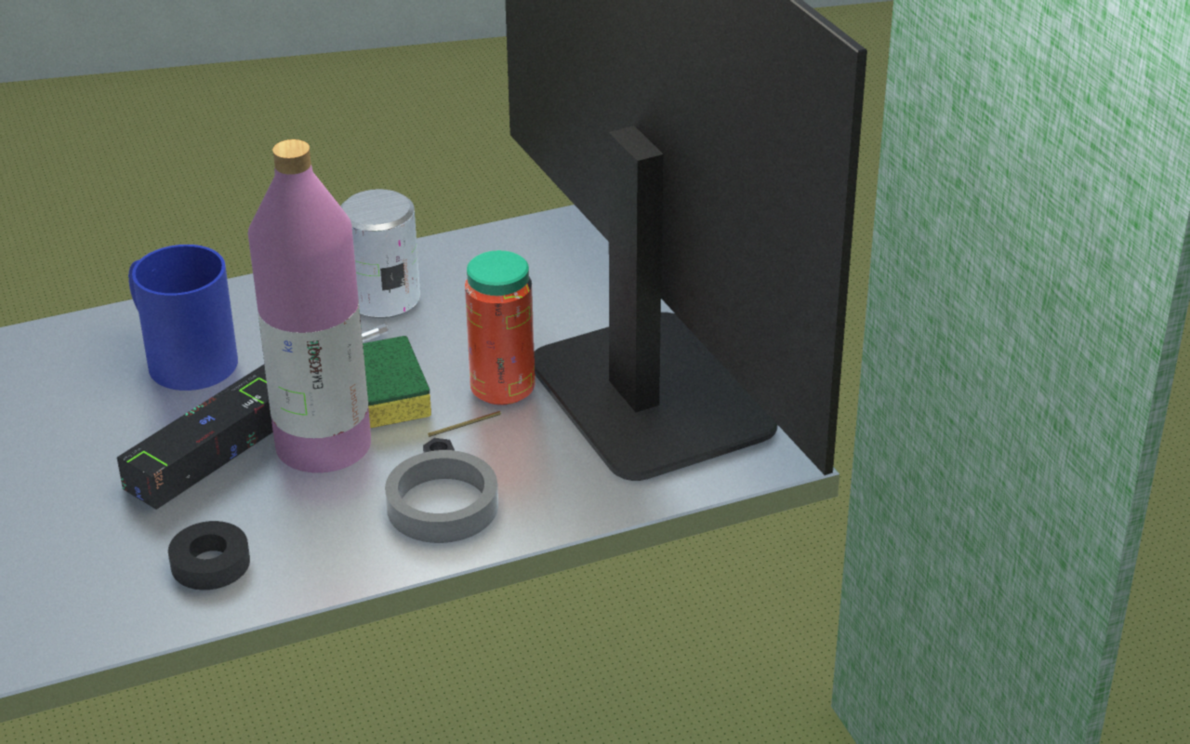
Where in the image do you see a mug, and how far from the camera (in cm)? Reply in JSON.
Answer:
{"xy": [185, 321], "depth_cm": 188.7}

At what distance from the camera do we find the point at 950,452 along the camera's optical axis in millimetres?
2340

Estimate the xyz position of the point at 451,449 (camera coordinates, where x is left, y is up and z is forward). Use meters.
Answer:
(0.130, -0.070, 1.837)

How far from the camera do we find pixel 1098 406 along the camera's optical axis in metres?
2.013

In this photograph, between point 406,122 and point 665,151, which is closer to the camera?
point 665,151

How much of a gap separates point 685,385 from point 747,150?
0.378 metres

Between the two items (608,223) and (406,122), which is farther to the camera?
(406,122)

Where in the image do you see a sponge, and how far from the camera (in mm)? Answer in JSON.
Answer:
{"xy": [394, 382], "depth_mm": 1887}

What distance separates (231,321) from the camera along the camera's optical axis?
6.360 feet

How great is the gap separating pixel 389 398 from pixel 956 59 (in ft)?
2.342

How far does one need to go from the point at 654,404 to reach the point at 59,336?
60.1cm

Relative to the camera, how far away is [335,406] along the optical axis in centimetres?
179.5

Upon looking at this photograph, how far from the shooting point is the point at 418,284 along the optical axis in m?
2.041

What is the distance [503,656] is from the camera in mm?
2957

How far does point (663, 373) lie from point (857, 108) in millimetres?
553

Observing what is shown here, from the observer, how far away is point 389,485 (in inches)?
70.08

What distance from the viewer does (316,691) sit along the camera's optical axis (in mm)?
2902

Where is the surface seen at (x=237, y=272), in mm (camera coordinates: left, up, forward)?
(665, 186, 3775)
